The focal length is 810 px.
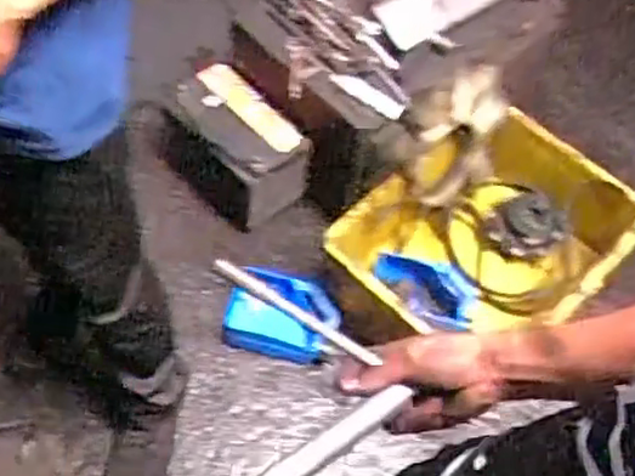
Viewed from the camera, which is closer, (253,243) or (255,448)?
(255,448)

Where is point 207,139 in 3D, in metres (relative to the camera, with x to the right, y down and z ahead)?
(-0.233, -0.209, 1.711)

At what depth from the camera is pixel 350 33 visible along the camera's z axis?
1.713 metres

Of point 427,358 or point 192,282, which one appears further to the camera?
point 192,282

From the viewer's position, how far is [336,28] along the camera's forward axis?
171.3cm

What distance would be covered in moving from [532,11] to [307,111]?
0.632 metres

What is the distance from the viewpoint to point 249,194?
5.929ft

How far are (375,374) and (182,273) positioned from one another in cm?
103.8

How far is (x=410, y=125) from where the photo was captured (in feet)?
5.373

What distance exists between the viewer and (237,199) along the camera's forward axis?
70.96 inches

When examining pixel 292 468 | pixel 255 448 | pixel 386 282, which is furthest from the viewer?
pixel 386 282

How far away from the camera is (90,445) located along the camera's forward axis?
1.379m

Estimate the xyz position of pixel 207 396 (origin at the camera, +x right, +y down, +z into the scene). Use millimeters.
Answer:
(-215, 308, 1575)

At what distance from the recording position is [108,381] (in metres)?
1.356

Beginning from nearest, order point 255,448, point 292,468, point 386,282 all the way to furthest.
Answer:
point 292,468, point 255,448, point 386,282

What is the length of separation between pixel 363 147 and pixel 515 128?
391 mm

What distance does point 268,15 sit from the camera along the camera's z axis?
1.719 metres

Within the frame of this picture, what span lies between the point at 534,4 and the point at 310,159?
0.677 metres

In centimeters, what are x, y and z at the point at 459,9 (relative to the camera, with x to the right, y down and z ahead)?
(32.5, -52.4, 186.9)

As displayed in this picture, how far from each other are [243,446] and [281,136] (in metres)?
0.661

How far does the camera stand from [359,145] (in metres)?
1.664

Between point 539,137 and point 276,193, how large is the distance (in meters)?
0.605

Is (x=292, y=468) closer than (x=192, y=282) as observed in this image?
Yes
